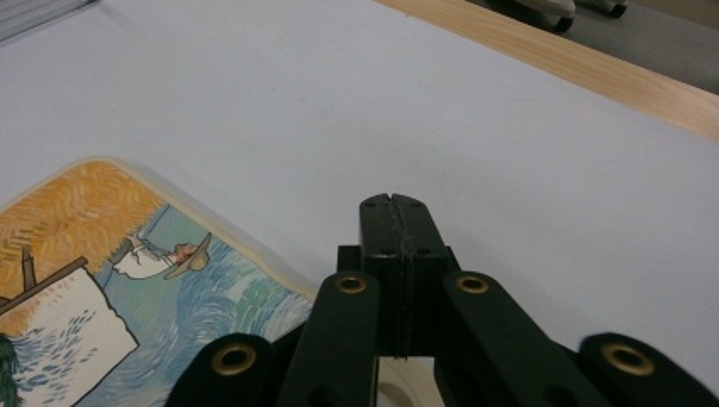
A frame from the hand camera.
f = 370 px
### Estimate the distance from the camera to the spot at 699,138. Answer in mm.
207

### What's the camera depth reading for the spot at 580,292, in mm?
145

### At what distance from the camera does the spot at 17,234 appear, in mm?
125

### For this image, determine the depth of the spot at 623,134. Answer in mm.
203

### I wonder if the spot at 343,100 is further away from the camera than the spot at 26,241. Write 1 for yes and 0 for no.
1

